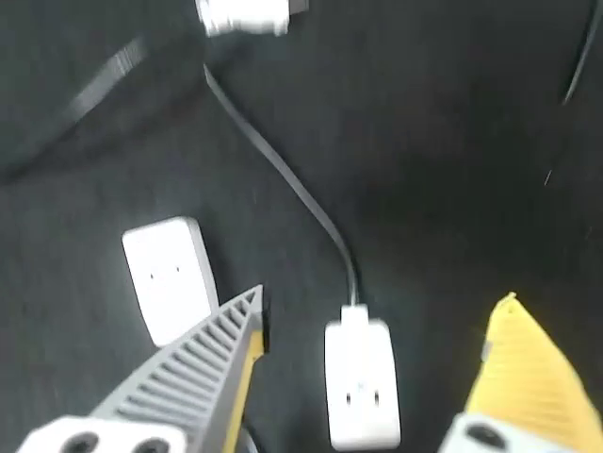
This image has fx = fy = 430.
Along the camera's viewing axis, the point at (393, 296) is 19.6 cm out.
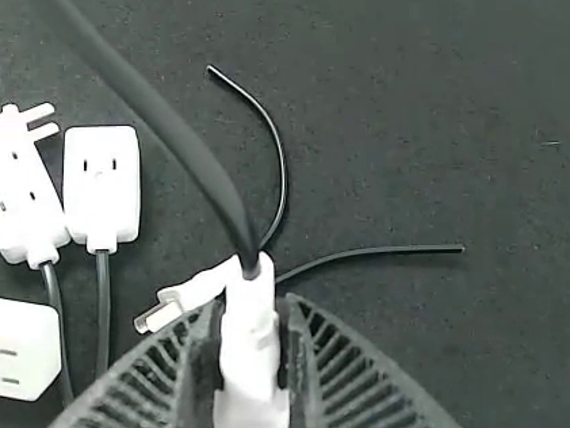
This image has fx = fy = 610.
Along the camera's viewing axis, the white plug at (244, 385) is 12.4 cm out.
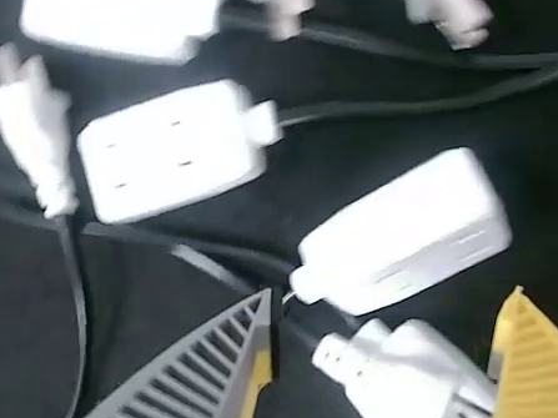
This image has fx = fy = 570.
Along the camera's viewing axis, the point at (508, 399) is 9.1 cm out.
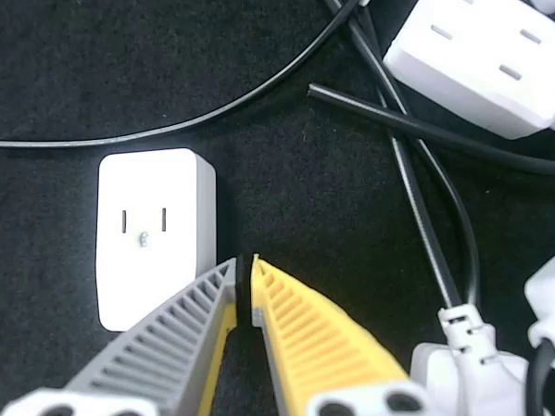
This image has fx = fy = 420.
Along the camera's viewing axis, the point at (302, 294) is 10.7 cm out.
